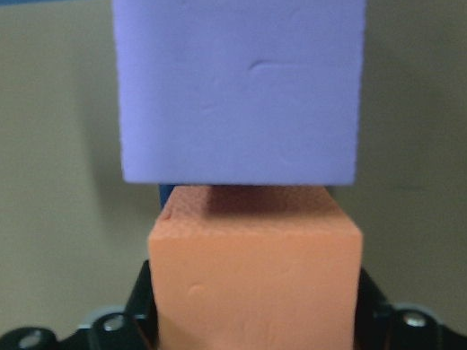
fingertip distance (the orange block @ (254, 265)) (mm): 47
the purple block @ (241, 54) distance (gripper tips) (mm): 91
